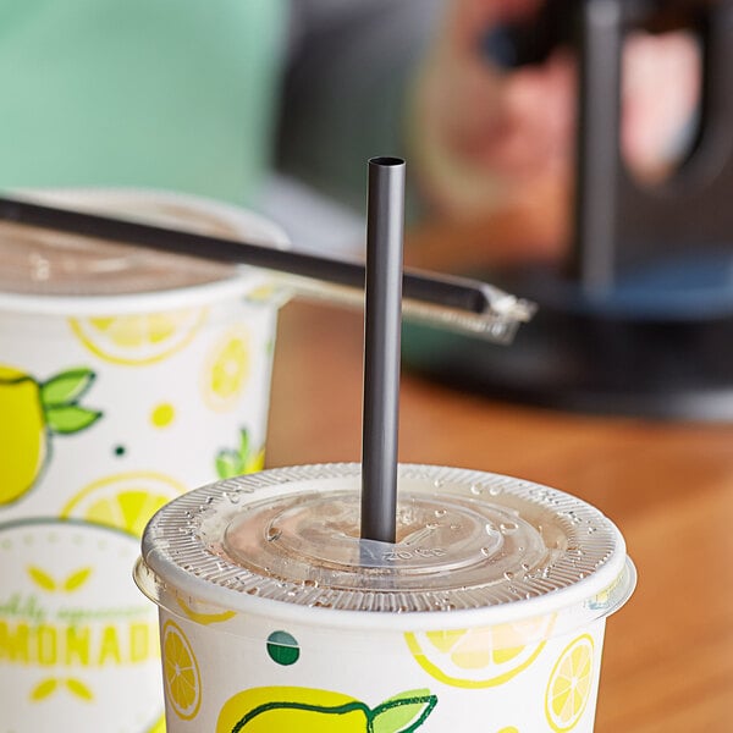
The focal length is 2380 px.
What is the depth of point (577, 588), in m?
0.449
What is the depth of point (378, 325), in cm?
46.3
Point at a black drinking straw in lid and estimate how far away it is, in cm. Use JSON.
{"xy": [380, 348], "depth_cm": 46.4}
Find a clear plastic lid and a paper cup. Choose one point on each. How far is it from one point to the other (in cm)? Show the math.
Clear plastic lid: pixel (401, 578), depth ≈ 45.8 cm
Paper cup: pixel (381, 605), depth ≈ 44.0 cm
Gap across the image ≈ 0.5 cm
Depth gap = 45.8 − 44.0 = 1.8 cm
Total distance = √(gap across the image² + depth gap²) = √(0.5² + 1.8²) = 1.9 cm
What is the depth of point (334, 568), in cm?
46.2
